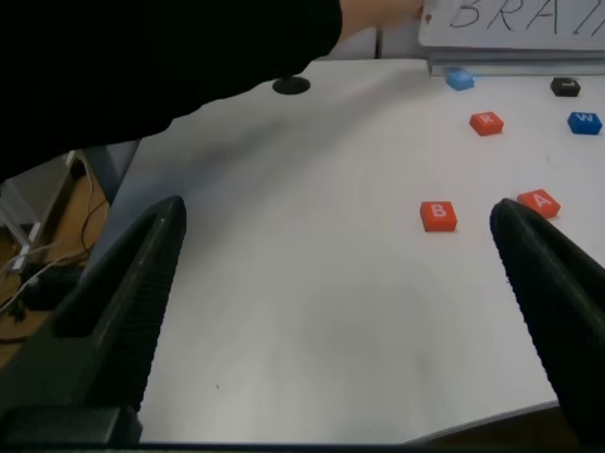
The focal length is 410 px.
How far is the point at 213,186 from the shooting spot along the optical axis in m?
0.469

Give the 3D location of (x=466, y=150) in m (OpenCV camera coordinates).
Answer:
(0.204, -0.095, 0.502)

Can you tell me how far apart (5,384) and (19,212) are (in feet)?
4.896

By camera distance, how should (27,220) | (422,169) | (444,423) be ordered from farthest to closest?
(27,220) > (422,169) > (444,423)

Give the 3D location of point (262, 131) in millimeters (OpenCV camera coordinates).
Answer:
(-53, -127, 544)

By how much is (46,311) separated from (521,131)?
4.224 feet

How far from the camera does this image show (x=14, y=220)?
1287 millimetres

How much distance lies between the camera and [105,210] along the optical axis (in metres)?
1.456

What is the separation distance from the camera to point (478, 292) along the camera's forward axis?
358 mm

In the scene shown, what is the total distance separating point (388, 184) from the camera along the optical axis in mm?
462

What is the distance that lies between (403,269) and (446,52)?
1.463 feet

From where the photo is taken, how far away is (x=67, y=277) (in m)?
1.188

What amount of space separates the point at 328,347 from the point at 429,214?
0.574 feet

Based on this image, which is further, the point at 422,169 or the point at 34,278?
the point at 34,278

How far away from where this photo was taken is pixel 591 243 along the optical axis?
1.293 ft

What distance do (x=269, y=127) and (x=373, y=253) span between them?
253 millimetres

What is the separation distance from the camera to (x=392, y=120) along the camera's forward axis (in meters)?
0.554

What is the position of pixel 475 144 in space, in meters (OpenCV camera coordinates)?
(0.220, -0.105, 0.512)

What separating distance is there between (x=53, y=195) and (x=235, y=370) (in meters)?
1.425

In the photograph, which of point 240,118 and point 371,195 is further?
point 240,118

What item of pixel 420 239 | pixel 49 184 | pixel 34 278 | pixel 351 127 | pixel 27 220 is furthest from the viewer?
pixel 49 184

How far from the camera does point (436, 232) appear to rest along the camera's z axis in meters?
0.410
